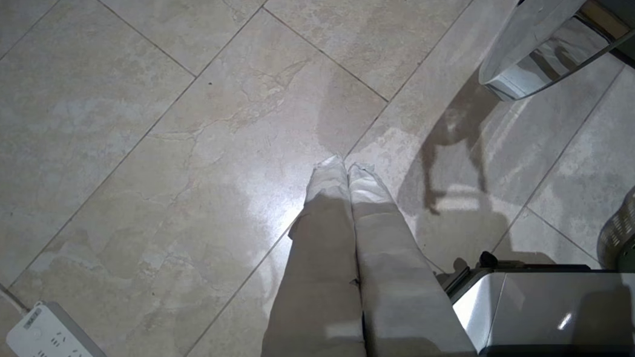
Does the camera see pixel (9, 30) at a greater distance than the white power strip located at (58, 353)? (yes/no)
Yes.

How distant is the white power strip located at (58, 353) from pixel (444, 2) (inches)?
Roughly 41.2in.

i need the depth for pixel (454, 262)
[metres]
Around 0.760m.

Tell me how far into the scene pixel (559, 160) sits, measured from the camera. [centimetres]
About 78.5cm.

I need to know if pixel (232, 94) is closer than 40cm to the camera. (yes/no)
No.

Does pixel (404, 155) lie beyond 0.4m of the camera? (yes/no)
Yes.

